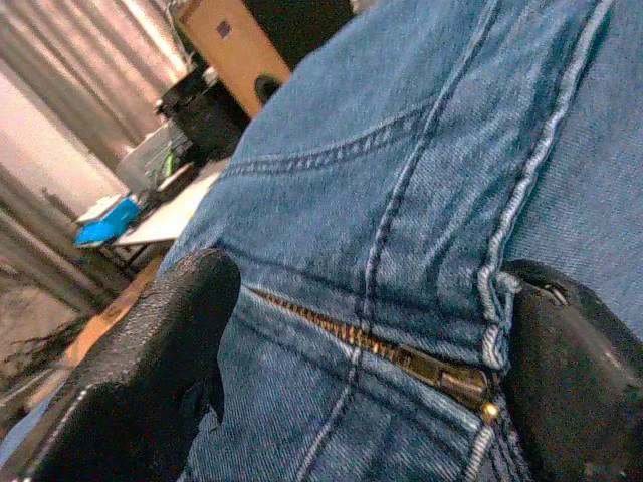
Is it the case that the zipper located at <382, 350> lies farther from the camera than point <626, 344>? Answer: yep
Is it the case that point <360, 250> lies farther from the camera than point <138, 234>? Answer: nope
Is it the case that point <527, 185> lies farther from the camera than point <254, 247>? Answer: nope
